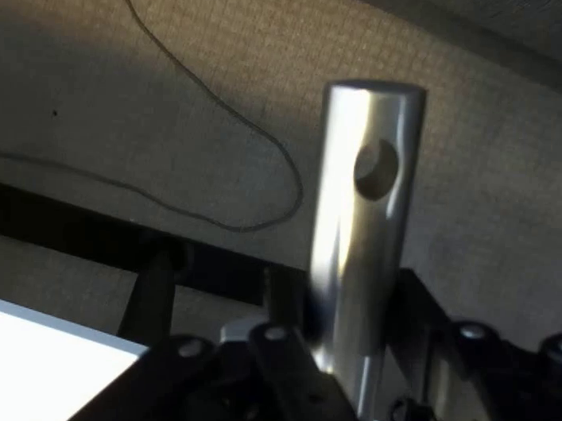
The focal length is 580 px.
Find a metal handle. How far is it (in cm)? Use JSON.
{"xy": [372, 108], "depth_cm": 13.6}
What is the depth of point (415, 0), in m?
0.966
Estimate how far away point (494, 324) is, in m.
1.082
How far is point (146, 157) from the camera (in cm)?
97.9
